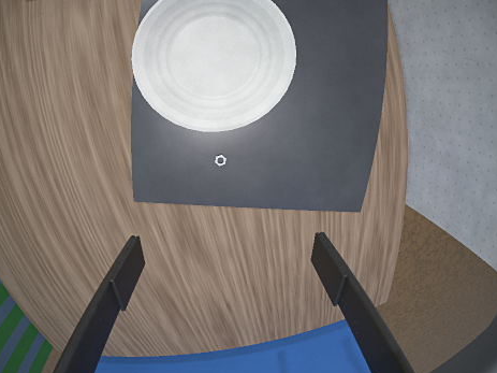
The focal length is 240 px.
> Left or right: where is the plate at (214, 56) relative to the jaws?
left
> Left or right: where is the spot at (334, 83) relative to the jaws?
right
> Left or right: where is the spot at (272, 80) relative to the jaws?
right
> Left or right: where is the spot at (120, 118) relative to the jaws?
left
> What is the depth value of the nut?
~228 millimetres
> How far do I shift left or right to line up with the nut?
left: 3 millimetres
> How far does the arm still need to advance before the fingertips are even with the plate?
~132 millimetres
